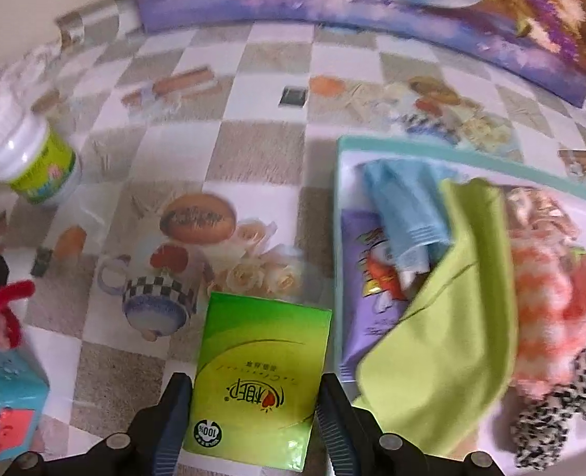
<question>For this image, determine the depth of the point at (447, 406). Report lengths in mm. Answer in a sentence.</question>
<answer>The point at (447, 406) has a depth from the camera of 136 mm.</answer>
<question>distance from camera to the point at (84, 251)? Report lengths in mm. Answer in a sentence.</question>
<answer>In this image, the depth of the point at (84, 251) is roughly 198 mm.</answer>
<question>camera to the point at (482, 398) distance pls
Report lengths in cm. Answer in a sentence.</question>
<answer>The distance between the lens and the point at (482, 398) is 12.9 cm.</answer>
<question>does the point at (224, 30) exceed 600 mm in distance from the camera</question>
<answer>no</answer>
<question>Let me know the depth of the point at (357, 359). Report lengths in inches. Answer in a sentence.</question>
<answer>The estimated depth of the point at (357, 359) from the camera is 5.9 in.</answer>
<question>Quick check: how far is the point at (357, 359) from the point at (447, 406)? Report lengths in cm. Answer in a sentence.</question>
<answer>The distance separating the point at (357, 359) and the point at (447, 406) is roughly 5.7 cm.</answer>
